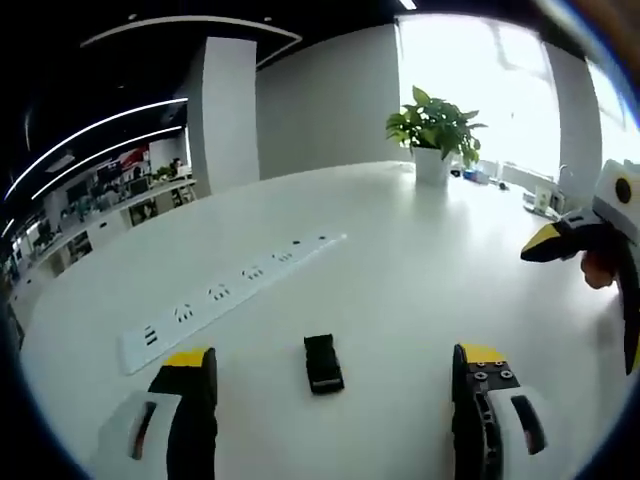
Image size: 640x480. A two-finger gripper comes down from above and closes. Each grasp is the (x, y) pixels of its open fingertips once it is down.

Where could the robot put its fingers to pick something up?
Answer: [[286, 365], [359, 363]]

